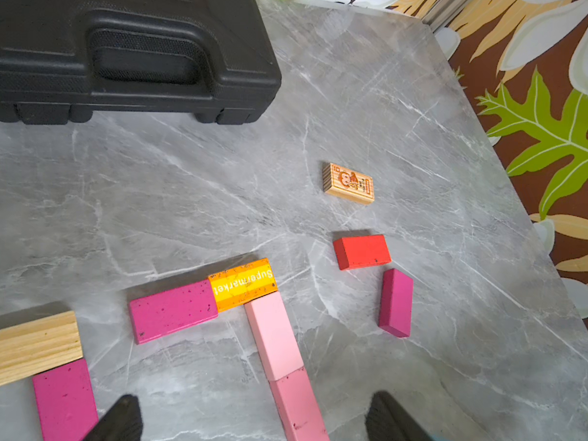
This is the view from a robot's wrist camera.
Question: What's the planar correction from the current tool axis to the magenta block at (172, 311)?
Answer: 5.8 cm to the left, 7.0 cm down

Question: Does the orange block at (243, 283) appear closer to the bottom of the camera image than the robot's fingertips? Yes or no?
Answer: No

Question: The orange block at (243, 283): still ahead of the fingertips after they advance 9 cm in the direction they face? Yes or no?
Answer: Yes

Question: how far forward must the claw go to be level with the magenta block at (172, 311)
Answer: 12.4 cm

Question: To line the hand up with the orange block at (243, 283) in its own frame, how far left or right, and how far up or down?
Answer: 0.9 cm to the left, 7.2 cm down

